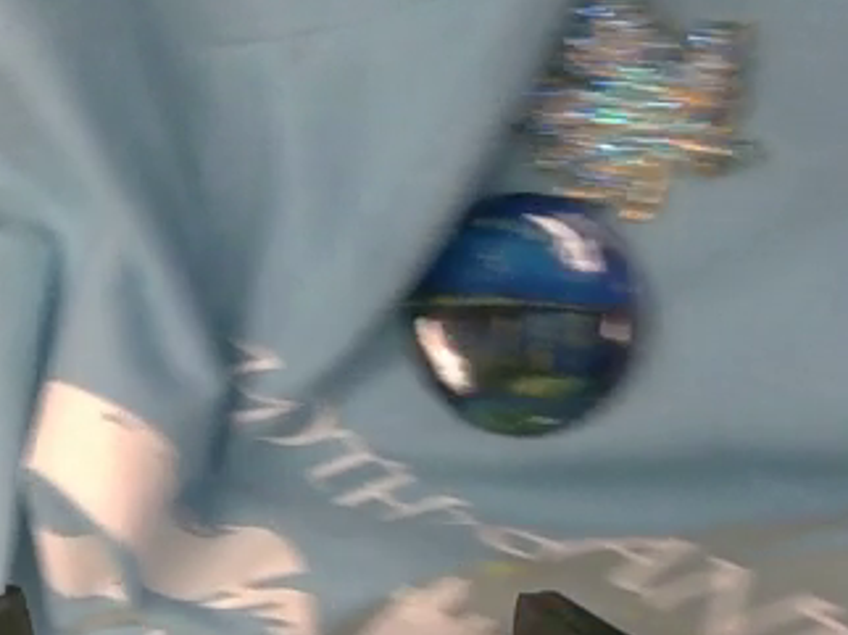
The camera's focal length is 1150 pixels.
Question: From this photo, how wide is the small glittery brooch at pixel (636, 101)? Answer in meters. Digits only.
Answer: 0.035

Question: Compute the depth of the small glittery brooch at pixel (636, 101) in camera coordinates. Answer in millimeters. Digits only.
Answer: 197

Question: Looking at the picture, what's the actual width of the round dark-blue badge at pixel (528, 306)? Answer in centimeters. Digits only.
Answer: 3.8

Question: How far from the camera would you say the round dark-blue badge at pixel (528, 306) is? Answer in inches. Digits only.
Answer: 8.0

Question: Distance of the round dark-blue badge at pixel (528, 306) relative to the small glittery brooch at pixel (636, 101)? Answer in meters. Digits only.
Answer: 0.040

